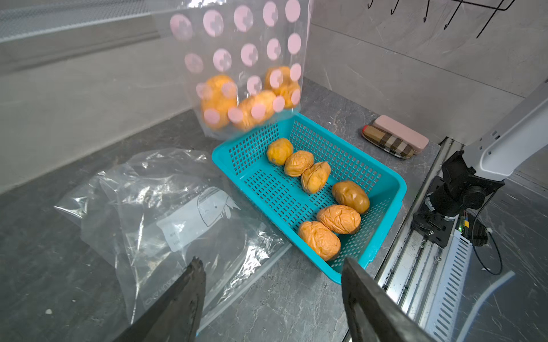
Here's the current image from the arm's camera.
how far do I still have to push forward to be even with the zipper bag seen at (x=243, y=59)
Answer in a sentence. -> The gripper's remaining advance to be level with the zipper bag seen at (x=243, y=59) is 27.1 cm.
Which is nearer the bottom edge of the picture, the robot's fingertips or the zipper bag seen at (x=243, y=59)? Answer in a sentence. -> The robot's fingertips are closer to the bottom edge than the zipper bag seen at (x=243, y=59).
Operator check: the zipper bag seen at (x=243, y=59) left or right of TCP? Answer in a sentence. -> To grasp the zipper bag seen at (x=243, y=59), the jaws have to slide left.
